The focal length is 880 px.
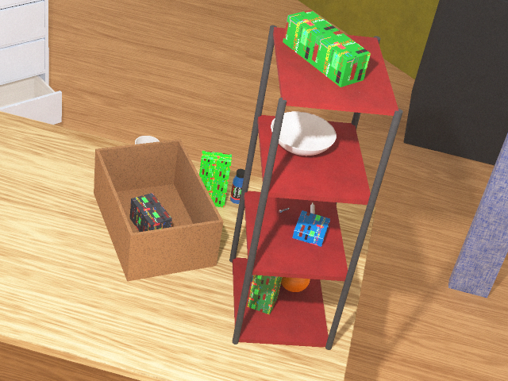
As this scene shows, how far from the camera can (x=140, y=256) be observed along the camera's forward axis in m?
2.372

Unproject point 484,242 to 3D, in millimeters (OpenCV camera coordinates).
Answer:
(867, 195, 3321)

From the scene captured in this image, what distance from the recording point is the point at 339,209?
109.56 inches

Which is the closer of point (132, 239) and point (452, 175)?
point (132, 239)

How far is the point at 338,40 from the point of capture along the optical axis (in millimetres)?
1911

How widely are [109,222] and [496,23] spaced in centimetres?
207.2

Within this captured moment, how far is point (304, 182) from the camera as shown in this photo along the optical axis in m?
2.029

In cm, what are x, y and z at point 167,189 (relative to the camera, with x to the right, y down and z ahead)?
(-26.7, -0.4, 273.6)

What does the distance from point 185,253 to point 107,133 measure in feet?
5.428

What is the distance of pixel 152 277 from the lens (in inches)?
96.07

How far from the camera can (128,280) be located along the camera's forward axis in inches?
95.02

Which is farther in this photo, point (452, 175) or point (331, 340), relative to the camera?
point (452, 175)

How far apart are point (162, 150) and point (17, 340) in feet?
2.414

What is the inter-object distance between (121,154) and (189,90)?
1756mm

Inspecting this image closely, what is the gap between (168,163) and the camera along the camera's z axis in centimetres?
269.7

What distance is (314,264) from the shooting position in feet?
7.179

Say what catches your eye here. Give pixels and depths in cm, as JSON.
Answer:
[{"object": "bowl", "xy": [305, 133], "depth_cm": 217.0}, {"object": "bottle", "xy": [236, 186], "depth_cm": 269.3}]
